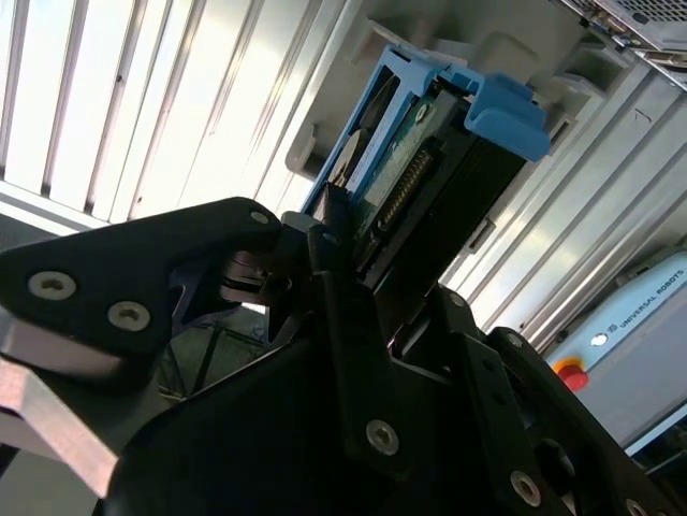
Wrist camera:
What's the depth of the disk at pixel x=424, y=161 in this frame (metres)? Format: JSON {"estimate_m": 0.097}
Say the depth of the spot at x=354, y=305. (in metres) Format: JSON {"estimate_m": 0.091}
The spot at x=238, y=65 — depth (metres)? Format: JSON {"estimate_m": 0.353}
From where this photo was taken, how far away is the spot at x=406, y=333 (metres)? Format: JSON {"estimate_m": 0.122}
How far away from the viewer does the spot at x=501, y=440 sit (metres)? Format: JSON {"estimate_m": 0.075}
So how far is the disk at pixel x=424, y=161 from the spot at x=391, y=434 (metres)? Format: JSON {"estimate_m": 0.059}
